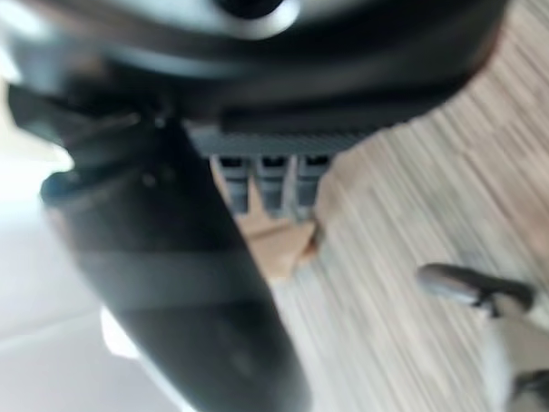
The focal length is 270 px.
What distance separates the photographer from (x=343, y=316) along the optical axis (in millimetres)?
941

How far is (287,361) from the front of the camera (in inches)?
3.16

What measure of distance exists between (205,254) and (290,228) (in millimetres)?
783

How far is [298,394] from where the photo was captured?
0.083 m

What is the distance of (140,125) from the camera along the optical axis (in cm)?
5.8

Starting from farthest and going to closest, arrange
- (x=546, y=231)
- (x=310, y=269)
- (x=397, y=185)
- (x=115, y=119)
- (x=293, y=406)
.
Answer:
(x=310, y=269), (x=397, y=185), (x=546, y=231), (x=293, y=406), (x=115, y=119)

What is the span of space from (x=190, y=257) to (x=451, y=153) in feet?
2.266

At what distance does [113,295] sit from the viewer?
6.2 centimetres

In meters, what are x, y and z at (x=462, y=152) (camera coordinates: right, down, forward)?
(0.397, -0.112, 0.589)

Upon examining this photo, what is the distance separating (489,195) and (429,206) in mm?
119

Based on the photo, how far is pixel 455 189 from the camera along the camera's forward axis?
2.002 ft

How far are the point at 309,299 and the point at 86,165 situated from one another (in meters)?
1.100

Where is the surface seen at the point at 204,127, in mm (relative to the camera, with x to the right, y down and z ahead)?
(-18, -20, 69)

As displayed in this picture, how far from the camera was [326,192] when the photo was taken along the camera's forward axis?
0.926 metres

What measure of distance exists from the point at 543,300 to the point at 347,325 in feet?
1.799

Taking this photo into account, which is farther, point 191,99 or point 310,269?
point 310,269

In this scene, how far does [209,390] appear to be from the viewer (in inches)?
2.72

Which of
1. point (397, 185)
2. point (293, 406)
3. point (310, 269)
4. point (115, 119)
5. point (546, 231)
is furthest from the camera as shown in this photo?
point (310, 269)

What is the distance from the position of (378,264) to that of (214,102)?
815mm

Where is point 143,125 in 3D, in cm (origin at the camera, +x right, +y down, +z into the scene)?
(-2.8, -1.7, 5.8)

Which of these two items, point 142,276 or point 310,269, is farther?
point 310,269

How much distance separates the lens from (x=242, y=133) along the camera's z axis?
7.3 cm

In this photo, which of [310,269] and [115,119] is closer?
[115,119]
